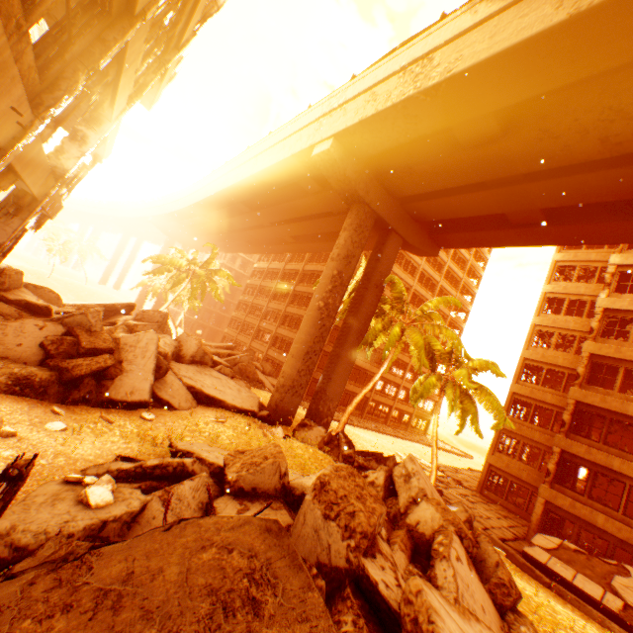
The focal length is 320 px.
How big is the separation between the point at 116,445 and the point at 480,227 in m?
20.7

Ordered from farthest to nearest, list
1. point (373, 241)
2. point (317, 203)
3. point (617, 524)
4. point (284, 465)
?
point (373, 241) → point (317, 203) → point (617, 524) → point (284, 465)

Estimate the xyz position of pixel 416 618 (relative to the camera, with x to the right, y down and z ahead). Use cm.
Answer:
(105, 317, 332)

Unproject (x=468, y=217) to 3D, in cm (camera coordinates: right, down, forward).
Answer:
(960, -629, 2002)

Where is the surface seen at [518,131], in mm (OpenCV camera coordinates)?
(7928, -7269, 12406)

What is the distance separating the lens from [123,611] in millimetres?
2547

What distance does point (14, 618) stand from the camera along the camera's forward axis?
2430 mm

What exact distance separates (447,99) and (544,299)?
2183cm

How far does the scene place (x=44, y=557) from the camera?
2.97 meters

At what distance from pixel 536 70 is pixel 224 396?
56.4 ft

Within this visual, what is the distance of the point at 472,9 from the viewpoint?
36.2 feet

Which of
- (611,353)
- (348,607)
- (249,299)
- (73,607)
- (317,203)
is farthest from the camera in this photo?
(249,299)

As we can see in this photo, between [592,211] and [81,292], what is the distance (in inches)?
2666

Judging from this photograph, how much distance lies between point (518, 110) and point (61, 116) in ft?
49.6

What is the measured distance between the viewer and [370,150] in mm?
16281

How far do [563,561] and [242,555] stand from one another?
1857 centimetres

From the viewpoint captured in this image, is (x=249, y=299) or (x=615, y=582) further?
(x=249, y=299)

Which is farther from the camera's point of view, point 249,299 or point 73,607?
point 249,299

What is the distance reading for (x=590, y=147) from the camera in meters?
11.5

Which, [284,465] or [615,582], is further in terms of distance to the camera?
[615,582]

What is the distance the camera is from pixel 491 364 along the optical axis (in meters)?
15.3

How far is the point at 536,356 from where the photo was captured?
25.6m

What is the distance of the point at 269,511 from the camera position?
601 cm
